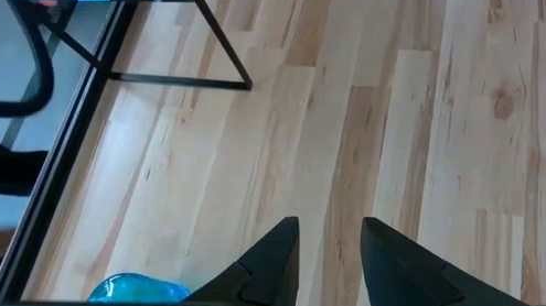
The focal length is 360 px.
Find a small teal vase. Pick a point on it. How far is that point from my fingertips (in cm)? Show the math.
Where the fingertips would meet: pixel (335, 233), depth ≈ 11.0 cm
Small teal vase: pixel (127, 287), depth ≈ 28.2 cm
Forward = object depth - fingertip depth = 28.2 - 11.0 = 17.2 cm
Right of the fingertips ≈ -14.9 cm
Down from the fingertips ≈ 7.4 cm
Straight-line distance = √(forward² + right² + down²) = √(17.2² + (-14.9)² + 7.4²) = 23.9 cm
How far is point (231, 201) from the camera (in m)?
0.38
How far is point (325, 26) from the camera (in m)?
0.42
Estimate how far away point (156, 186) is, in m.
0.40
